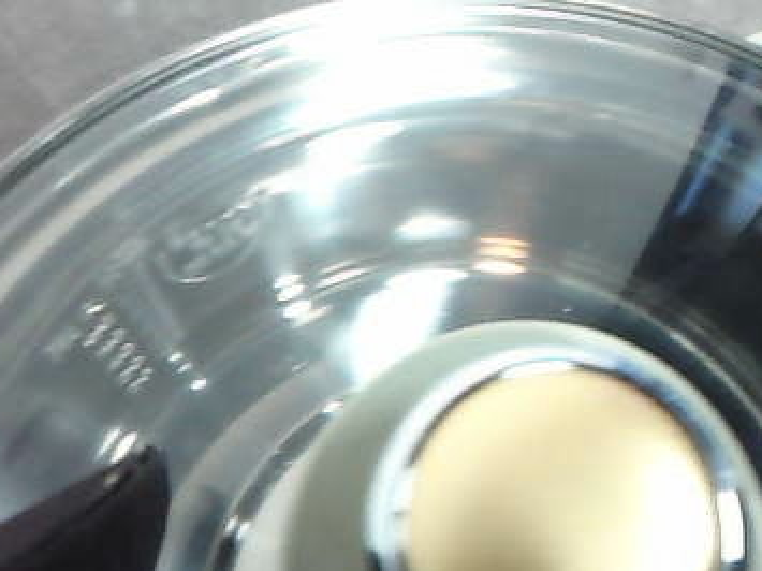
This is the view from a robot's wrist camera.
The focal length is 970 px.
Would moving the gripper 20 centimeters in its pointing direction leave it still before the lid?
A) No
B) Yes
A
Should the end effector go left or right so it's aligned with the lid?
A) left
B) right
A
